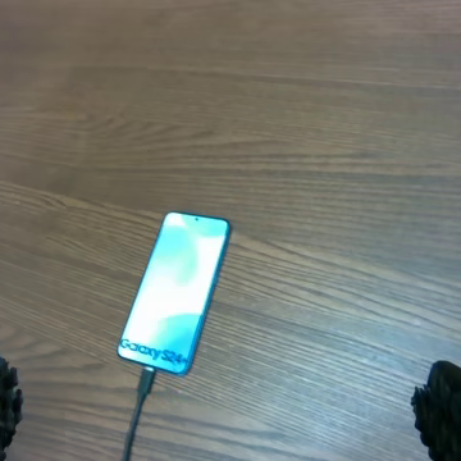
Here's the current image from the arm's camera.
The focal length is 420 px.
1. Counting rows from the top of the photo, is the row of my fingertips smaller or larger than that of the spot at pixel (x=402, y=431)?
smaller
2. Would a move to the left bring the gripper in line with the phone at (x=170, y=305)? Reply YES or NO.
YES
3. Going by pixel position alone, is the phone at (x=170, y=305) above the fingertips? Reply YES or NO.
YES
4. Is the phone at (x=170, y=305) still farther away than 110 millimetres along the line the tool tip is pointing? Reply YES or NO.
YES
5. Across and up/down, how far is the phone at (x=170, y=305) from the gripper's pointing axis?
55 millimetres left; 165 millimetres down
